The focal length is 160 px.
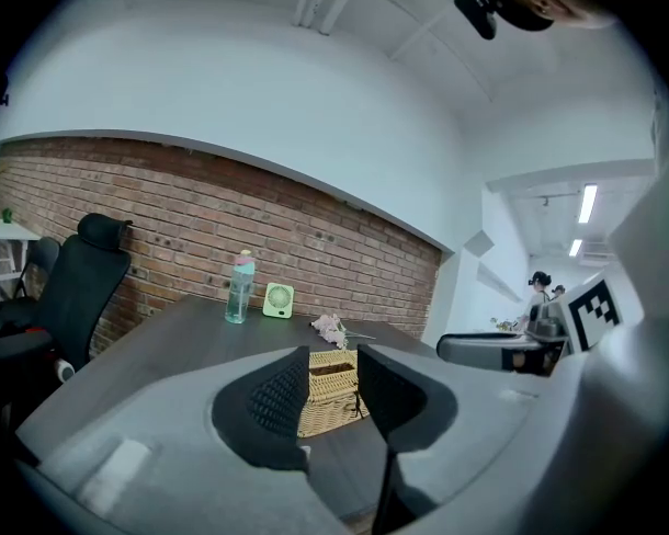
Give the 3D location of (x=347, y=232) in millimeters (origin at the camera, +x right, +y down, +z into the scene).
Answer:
(74, -205, 959)

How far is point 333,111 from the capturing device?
714 millimetres

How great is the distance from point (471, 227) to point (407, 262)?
68.1 cm

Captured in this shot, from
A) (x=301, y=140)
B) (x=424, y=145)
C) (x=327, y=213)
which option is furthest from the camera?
(x=424, y=145)

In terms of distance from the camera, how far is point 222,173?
2.181 feet

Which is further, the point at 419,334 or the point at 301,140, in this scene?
the point at 419,334

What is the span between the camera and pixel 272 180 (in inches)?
30.20

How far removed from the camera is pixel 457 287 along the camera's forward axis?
1.189 metres

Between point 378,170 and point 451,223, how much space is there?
81.0 centimetres

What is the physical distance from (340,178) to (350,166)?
0.100 meters

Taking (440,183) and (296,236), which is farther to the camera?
(440,183)

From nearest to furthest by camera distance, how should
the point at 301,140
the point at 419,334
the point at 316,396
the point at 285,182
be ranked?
the point at 316,396, the point at 301,140, the point at 285,182, the point at 419,334

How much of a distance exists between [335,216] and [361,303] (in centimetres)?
56.0

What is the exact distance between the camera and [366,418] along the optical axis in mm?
273

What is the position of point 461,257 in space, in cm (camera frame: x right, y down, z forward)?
(106.8, -8.6, 118.5)

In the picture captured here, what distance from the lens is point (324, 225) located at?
0.898 m

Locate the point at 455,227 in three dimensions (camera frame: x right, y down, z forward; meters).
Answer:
(1.043, -0.345, 1.208)

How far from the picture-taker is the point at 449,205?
45.41 inches

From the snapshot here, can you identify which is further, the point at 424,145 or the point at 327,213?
the point at 424,145

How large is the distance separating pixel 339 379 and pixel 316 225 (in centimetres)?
76.1

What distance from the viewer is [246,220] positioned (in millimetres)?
739

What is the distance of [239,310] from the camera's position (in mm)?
574

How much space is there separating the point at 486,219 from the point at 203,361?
6.282 feet
